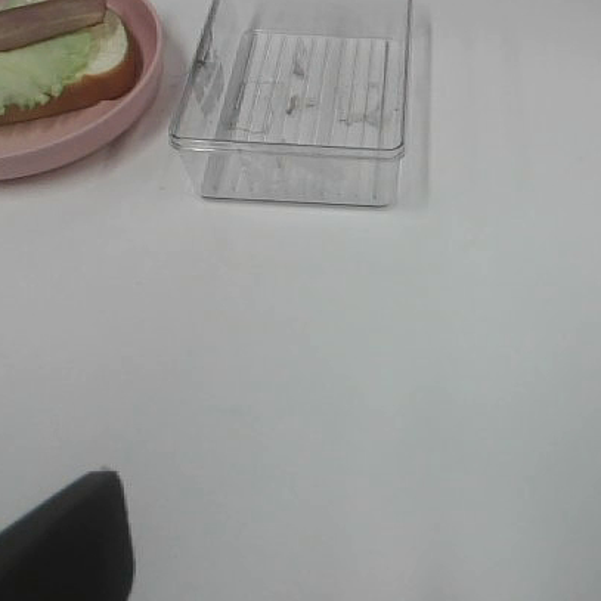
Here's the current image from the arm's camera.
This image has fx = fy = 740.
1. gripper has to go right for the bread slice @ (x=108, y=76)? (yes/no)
No.
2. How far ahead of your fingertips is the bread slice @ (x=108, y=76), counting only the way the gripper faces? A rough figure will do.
16 inches.
